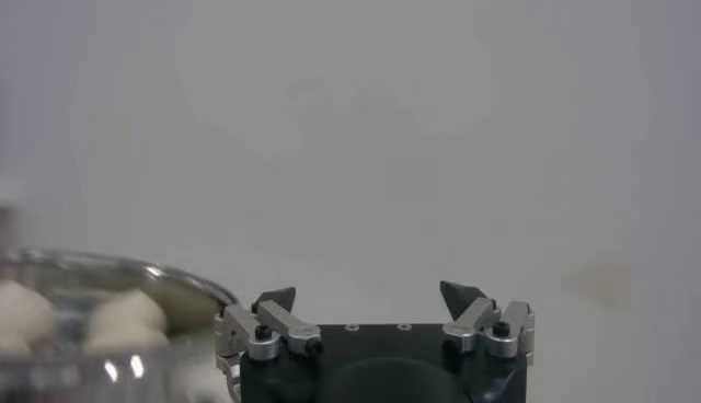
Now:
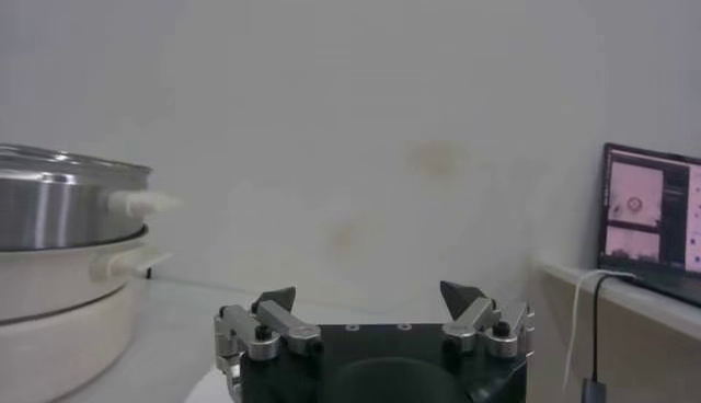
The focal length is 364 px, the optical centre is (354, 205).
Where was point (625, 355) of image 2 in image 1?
out of view
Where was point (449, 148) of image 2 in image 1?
[608, 256]
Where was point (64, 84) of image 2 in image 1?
[180, 174]
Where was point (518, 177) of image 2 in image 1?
out of view
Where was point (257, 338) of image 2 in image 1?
on the gripper
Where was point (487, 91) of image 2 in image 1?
[666, 180]
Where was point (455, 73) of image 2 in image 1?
[613, 158]
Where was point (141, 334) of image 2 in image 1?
out of view
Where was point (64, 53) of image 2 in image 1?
[183, 144]
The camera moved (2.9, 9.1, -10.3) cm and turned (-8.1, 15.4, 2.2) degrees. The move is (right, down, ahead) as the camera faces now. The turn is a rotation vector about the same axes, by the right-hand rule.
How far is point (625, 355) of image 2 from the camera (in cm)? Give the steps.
In image 1: out of view, so can't triangulate
Estimated depth ≈ 48.4 cm
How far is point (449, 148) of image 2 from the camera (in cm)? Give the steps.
In image 1: (608, 256)
Lens distortion: small
With the camera's turn undone = (608, 256) rotated by (8.1, -15.4, -2.2) degrees = (482, 194)
Disparity in y = 194 - 148 = 46 px
Pixels from centre = 194 - 205 = -11 px
Depth = (focal length × move down - pixels from centre × move ahead) / disparity = (364 × 9.1 - (-11) × (-10.3)) / 46 = (3312.4 - 113.3) / 46 = 3199.1 / 46 = 69.5 cm
